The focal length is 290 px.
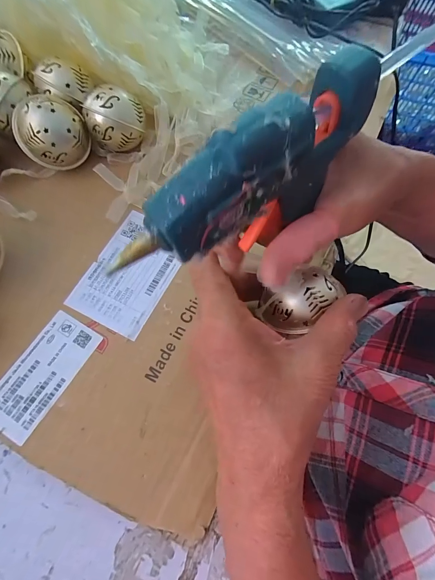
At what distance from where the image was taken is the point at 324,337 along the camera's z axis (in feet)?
0.55

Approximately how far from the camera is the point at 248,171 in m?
0.11

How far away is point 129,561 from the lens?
0.611ft

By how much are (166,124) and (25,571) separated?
1.134 feet

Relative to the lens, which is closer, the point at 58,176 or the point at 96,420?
the point at 96,420

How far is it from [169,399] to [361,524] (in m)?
0.16

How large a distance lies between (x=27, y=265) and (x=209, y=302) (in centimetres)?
18.7

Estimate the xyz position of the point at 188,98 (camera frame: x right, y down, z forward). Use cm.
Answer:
(-2.9, -19.0, 28.8)

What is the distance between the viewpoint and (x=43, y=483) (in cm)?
19.9

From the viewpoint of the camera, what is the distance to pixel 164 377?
223 mm

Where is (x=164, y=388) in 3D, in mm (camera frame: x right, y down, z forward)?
(-40, 74, 220)

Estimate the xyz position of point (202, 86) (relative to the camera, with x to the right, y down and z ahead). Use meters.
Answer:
(-0.016, -0.207, 0.295)

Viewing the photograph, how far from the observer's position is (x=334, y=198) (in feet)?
0.50

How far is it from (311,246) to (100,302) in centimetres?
17.4

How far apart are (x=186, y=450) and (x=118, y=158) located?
0.889 feet

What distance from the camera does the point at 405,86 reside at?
1.11 meters

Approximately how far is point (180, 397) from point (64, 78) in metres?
0.30

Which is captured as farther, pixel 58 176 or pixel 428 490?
pixel 58 176

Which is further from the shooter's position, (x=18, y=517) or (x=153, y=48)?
(x=153, y=48)

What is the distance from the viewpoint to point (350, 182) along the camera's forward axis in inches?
5.95

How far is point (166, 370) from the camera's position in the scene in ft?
0.74

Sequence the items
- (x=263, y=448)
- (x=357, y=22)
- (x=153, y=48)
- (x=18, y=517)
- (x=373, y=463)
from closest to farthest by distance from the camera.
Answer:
(x=263, y=448) → (x=18, y=517) → (x=373, y=463) → (x=153, y=48) → (x=357, y=22)

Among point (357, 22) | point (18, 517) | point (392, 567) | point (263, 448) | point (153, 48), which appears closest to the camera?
point (263, 448)
